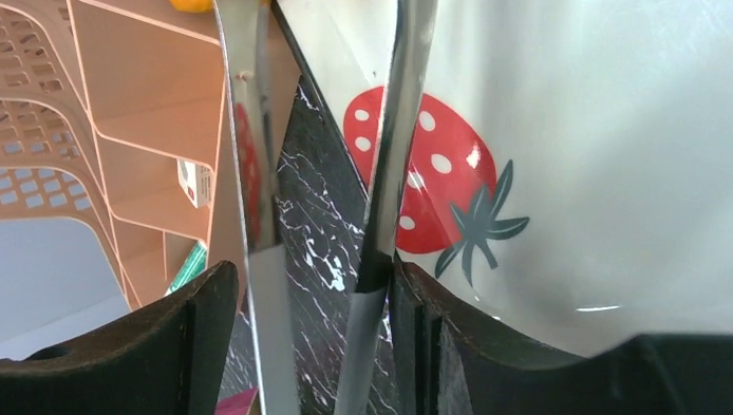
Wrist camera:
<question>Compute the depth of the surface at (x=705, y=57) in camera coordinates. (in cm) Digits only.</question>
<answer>10.4</answer>
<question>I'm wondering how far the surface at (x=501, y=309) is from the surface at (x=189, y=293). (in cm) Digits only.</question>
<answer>11.5</answer>
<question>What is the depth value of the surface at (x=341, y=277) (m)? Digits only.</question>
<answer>0.267</answer>
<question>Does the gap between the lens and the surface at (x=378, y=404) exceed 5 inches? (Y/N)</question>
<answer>Y</answer>
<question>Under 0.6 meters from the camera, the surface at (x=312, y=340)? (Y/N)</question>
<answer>Y</answer>
